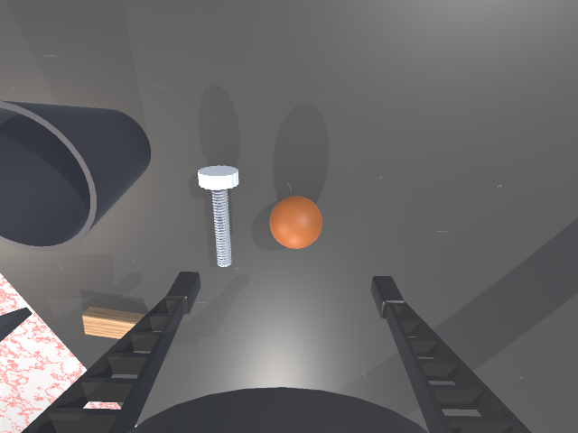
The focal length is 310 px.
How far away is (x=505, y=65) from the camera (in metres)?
0.20

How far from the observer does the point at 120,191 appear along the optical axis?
0.619 feet

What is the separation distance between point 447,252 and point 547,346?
159 mm

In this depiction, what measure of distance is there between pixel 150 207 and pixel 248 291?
113mm

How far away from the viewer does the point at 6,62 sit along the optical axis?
212mm

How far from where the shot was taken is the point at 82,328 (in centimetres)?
31.2

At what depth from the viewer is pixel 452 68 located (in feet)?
0.67

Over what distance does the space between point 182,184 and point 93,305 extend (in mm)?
162

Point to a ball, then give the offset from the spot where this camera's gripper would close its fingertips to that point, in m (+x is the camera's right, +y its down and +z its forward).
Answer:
(295, 222), offset (0.006, -0.024, 0.081)

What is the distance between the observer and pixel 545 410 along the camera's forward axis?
34.0 cm

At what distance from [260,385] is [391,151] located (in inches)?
11.00

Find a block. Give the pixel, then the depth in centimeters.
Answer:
(108, 322), 28.9 centimeters

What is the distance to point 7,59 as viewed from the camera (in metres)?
0.21

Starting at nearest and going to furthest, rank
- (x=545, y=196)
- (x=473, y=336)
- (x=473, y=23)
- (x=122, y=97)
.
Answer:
(x=473, y=23) → (x=122, y=97) → (x=545, y=196) → (x=473, y=336)

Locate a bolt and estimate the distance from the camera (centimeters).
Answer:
(222, 182), 21.5 centimeters

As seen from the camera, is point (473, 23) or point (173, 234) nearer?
point (473, 23)

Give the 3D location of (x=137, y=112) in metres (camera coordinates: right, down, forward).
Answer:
(-0.109, -0.075, 0.223)

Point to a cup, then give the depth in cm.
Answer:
[54, 175], 20.8 cm

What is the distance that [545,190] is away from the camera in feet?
0.78

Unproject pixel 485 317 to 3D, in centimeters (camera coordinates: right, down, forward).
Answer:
(18.4, 9.5, 29.0)

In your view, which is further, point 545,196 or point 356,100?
point 545,196
